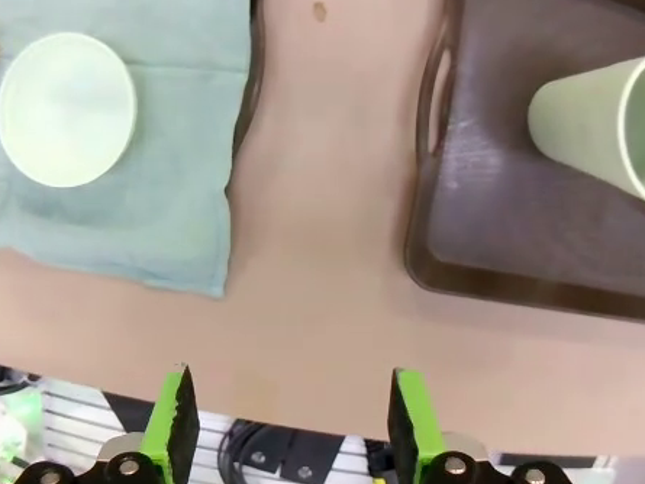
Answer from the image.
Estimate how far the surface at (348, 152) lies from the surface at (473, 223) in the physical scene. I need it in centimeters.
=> About 11.5 cm
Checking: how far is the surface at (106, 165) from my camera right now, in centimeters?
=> About 35.0 cm
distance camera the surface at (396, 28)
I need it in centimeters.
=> About 38.3 cm
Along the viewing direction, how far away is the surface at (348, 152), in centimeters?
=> About 40.5 cm
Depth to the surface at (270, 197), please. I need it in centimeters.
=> About 41.3 cm
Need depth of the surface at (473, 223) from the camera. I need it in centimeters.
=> About 41.4 cm
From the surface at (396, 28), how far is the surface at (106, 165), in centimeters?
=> About 24.0 cm
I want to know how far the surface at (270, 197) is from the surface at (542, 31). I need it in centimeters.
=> About 26.1 cm
